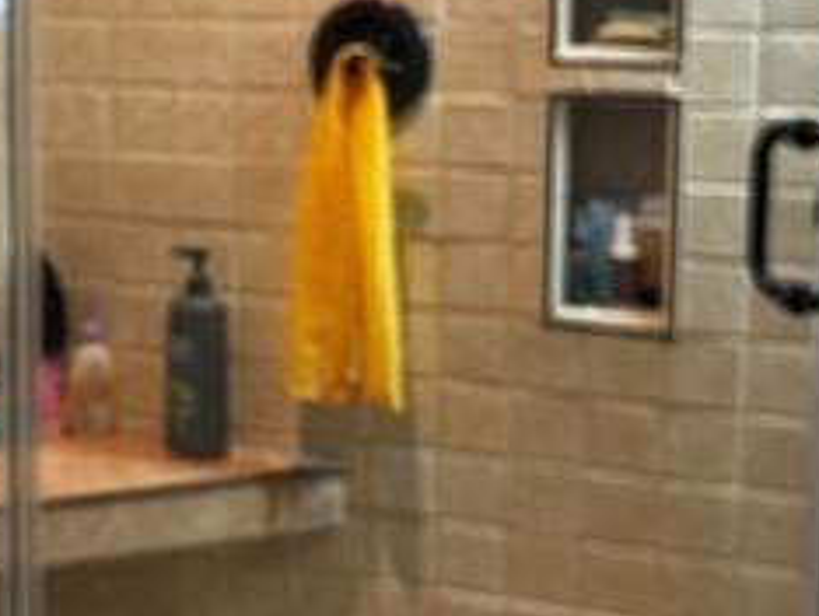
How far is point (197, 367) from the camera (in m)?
2.590
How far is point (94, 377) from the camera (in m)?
2.609
